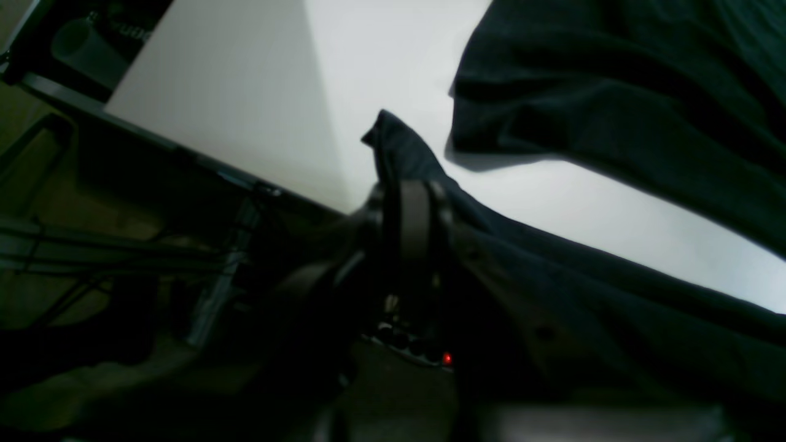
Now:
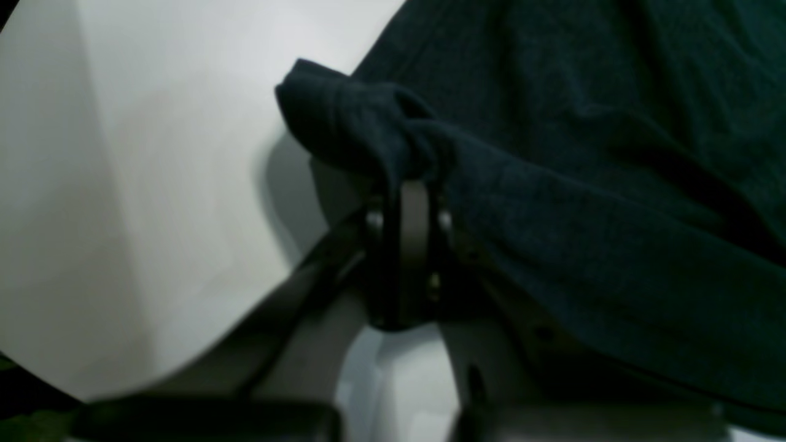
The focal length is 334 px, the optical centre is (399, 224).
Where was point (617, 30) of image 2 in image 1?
out of view
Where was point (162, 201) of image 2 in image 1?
[344, 62]
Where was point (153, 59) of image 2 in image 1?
out of view
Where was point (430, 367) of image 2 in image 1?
[531, 178]
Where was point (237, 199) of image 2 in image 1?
[395, 63]
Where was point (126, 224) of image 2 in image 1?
[319, 76]
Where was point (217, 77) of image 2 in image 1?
out of view
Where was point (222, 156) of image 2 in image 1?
[385, 35]
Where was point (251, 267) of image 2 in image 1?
[404, 106]
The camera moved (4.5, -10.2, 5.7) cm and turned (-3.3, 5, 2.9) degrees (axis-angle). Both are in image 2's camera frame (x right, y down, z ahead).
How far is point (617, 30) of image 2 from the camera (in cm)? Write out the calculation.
Match in image 1: out of view, so can't triangulate
Estimated depth ≈ 15.4 cm
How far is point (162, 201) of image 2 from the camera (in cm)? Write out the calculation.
Match in image 1: (344, 62)
Lens distortion: small
With the camera's turn undone = (344, 62) rotated by (3.3, -5, -2.9) degrees = (302, 38)
Disparity in y = 38 - 201 = -163 px
Pixels from centre = 38 - 224 = -186 px
Depth = (focal length * move down - pixels from centre * move ahead) / disparity = (334 * (-10.2) - (-186) * 5.7) / (-163) = (-3406.8 - (-1060.2)) / (-163) = -2346.6 / (-163) = 14.4 cm
